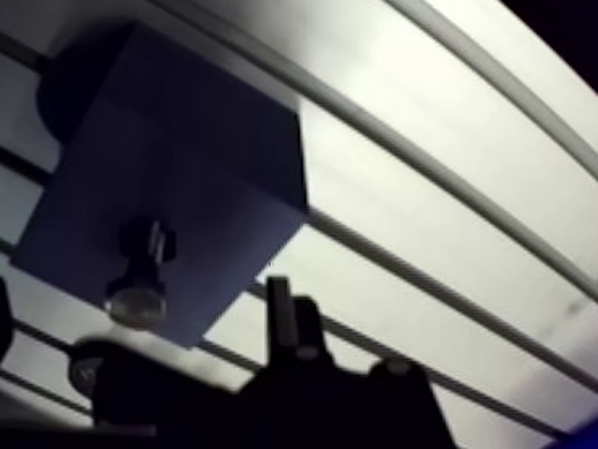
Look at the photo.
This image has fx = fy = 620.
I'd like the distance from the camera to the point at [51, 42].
22.2 cm.
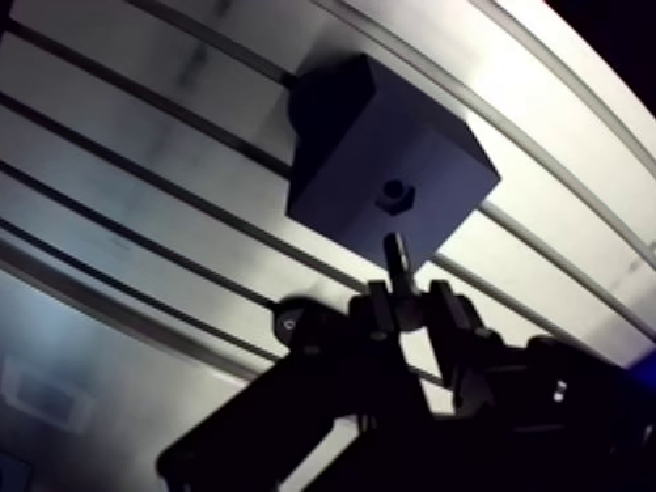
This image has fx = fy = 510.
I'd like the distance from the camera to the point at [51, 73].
26.0 cm.
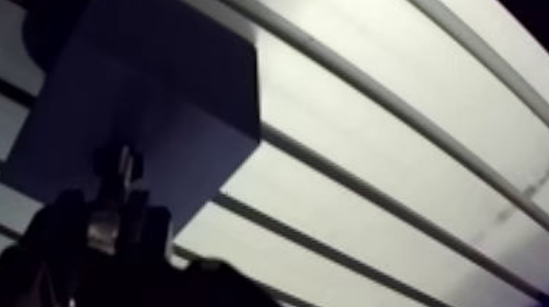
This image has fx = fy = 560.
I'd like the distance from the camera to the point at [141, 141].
18.7 cm.
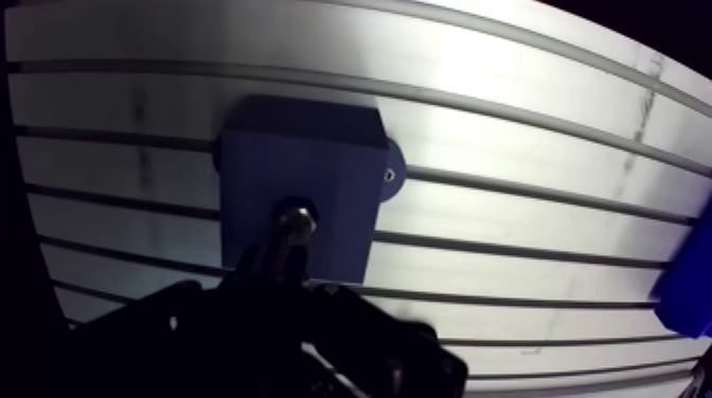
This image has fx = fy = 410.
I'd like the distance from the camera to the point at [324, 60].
22.0 cm.
